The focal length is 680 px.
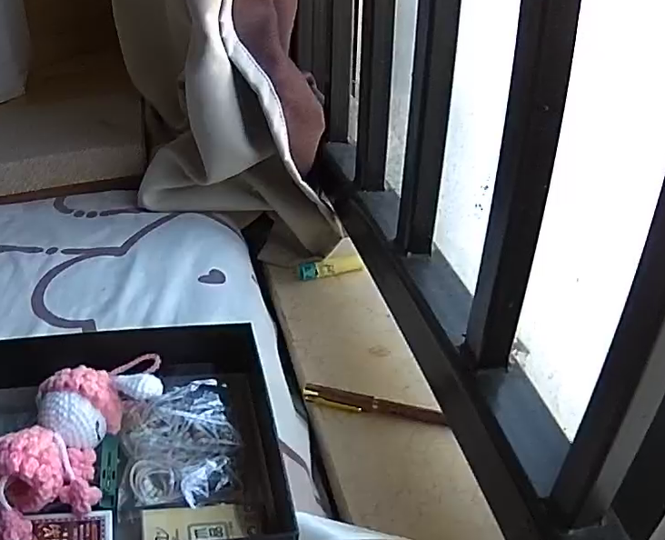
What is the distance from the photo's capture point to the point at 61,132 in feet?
2.51

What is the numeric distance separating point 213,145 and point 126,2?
0.34m

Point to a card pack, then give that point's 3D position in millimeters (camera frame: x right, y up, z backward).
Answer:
(47,529), at (-165, -147, -345)

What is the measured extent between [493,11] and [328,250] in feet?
1.18

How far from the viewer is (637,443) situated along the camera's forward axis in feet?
0.96

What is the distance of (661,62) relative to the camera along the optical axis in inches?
11.50

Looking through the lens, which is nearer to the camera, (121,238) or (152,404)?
(152,404)

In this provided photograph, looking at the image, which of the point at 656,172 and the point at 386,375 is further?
the point at 386,375

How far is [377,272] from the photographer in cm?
59.2

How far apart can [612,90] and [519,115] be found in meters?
0.05

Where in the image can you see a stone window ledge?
(392, 388)

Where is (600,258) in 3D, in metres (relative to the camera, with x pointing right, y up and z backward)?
(0.151, 0.011, -0.360)

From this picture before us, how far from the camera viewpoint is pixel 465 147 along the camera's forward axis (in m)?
0.49

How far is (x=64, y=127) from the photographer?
2.554 ft

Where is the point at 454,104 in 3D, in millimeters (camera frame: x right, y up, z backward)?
(93, 127, -496)

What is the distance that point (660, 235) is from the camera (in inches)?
9.83

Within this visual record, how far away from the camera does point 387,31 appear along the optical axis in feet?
1.90

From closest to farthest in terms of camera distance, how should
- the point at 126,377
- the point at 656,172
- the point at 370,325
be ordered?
the point at 656,172
the point at 126,377
the point at 370,325

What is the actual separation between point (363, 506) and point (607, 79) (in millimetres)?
334
